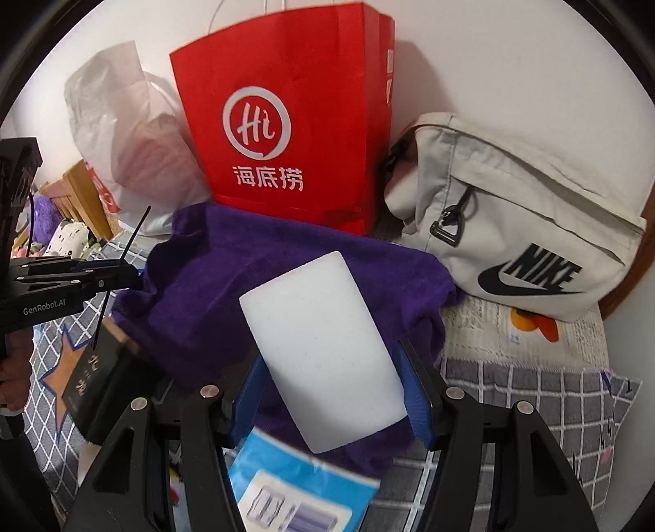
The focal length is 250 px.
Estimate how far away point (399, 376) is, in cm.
9.9
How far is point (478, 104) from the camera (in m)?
0.215
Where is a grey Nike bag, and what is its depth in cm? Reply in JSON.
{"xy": [512, 229], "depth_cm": 18.6}
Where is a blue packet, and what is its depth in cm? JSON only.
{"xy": [295, 487], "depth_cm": 10.9}
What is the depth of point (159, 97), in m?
0.232
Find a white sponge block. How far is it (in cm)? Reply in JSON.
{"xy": [324, 348], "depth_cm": 9.6}
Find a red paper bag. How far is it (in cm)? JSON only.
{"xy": [287, 123], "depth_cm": 20.3}
